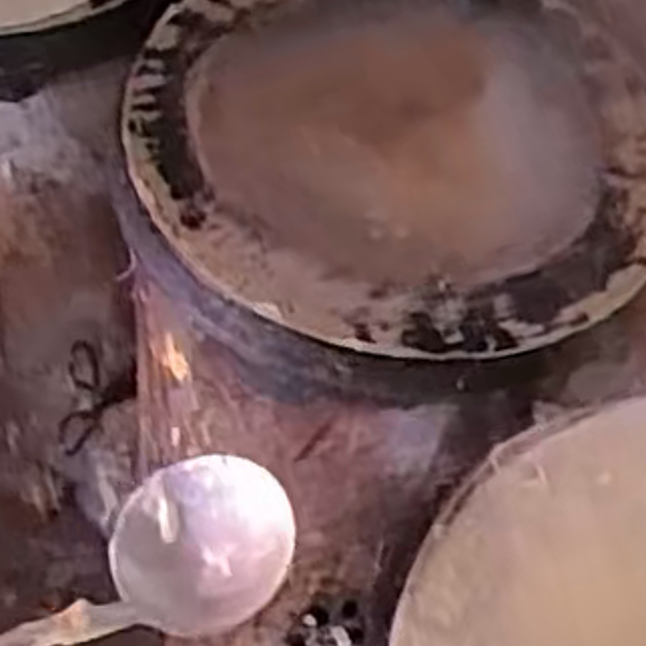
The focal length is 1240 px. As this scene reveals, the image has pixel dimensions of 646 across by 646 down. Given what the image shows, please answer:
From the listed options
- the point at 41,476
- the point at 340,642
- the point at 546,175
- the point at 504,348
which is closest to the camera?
the point at 504,348

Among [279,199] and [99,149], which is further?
[99,149]

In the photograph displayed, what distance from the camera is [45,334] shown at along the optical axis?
4.219 ft

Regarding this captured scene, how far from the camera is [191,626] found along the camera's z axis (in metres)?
0.642

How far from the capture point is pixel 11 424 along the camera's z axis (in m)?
1.476

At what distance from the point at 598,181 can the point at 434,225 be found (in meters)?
0.127

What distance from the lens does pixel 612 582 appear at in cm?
69.2

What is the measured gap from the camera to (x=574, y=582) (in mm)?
689

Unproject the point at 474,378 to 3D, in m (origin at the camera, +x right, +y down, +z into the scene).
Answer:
(0.094, 0.034, 0.788)

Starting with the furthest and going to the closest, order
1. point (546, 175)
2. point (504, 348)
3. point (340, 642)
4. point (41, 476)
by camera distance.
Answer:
point (41, 476), point (340, 642), point (546, 175), point (504, 348)

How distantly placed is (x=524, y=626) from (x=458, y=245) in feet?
0.855

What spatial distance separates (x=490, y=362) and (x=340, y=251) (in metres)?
0.119

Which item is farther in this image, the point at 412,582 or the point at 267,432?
the point at 267,432

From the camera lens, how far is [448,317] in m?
0.791

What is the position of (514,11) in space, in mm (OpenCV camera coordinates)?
(152, -247, 978)

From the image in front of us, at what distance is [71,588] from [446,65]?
3.364 ft

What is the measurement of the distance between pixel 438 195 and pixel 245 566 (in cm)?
31.3

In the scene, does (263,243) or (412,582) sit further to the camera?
(263,243)

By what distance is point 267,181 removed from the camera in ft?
2.759

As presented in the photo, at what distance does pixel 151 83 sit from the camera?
35.25 inches

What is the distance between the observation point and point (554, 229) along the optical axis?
0.841 metres

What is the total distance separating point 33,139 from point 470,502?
52.8cm

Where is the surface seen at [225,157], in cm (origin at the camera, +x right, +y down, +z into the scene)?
(-6.9, -11.7, 86.7)
